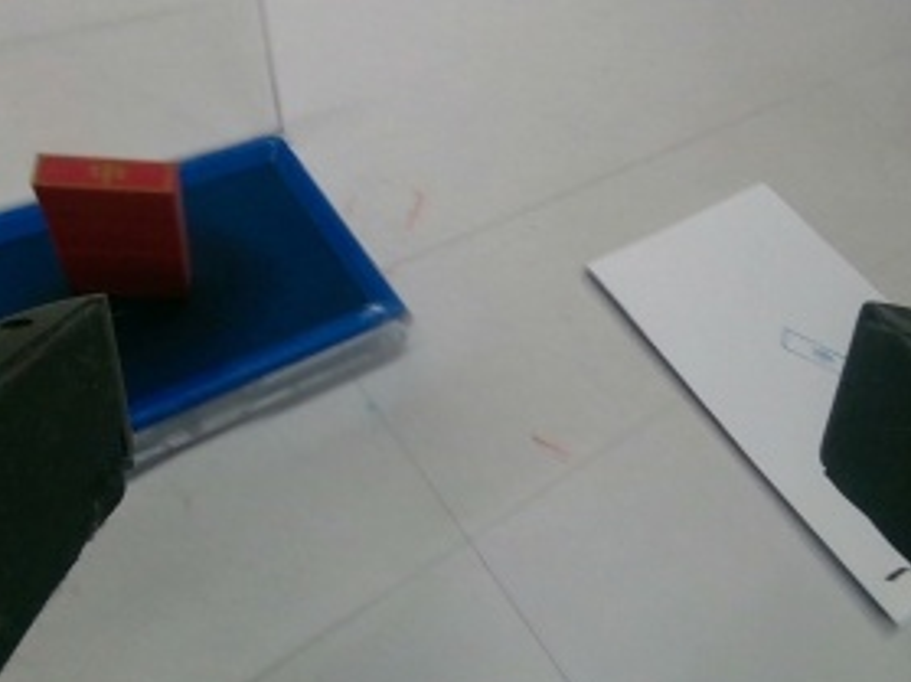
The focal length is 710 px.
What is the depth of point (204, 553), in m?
0.186
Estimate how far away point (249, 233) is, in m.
0.224
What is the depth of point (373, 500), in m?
0.202
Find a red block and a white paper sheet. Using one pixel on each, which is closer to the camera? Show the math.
Red block: pixel (109, 200), depth ≈ 17.2 cm
White paper sheet: pixel (736, 292), depth ≈ 26.8 cm
Depths: 17.2 < 26.8
Closer: red block
